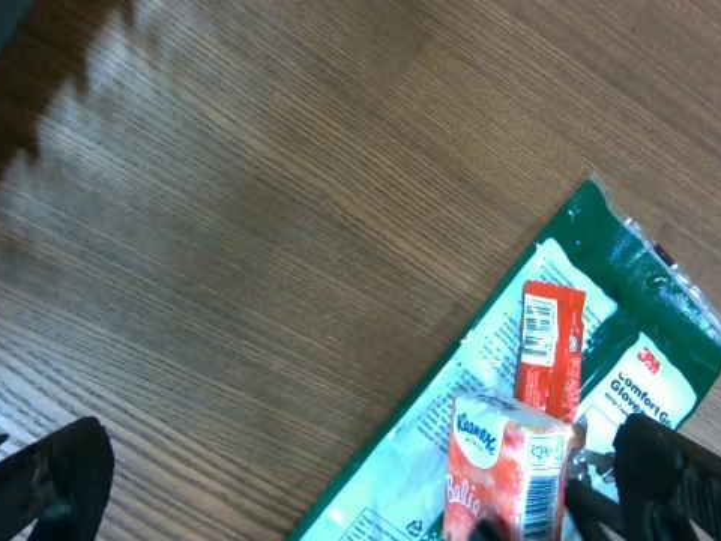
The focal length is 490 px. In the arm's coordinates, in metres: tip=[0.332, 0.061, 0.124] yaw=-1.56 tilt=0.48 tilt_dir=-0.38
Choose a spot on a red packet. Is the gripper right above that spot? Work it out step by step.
Red packet: at (550, 358)
Where the gripper would land: (307, 339)
Offset right in the picture ≈ 0.112 m
Offset up in the picture ≈ -0.007 m
Picture right, in the arm's axes = (cos(yaw), sin(yaw)) = (cos(-1.56), sin(-1.56)) = (0.011, -1.000)
Picture up, in the arm's axes = (-sin(yaw), cos(yaw)) = (1.000, 0.011)
Move = offset right × picture right + offset up × picture up = 0.112 × (0.011, -1.000) + (-0.007) × (1.000, 0.011) = (-0.006, -0.112) m
Goal = tip + move = (0.332, 0.061) + (-0.006, -0.112) = (0.326, -0.051) m
Distance to move = √((-0.006)² + (-0.112)²) = 0.112 m
Lined up (within 0.02 m)? 0.112 ≥ 0.02, so no
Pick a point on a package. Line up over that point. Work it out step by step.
Package: at (509, 441)
Where the gripper would land: (307, 339)
Offset right in the picture ≈ 0.074 m
Offset up in the picture ≈ -0.032 m
Picture right, in the arm's axes = (cos(yaw), sin(yaw)) = (cos(-1.56), sin(-1.56)) = (0.011, -1.000)
Picture up, in the arm's axes = (-sin(yaw), cos(yaw)) = (1.000, 0.011)
Move = offset right × picture right + offset up × picture up = 0.074 × (0.011, -1.000) + (-0.032) × (1.000, 0.011) = (-0.031, -0.074) m
Goal = tip + move = (0.332, 0.061) + (-0.031, -0.074) = (0.301, -0.013) m
Distance to move = √((-0.031)² + (-0.074)²) = 0.080 m
Lined up to begin with (within 0.02 m)? 0.080 ≥ 0.02, so no
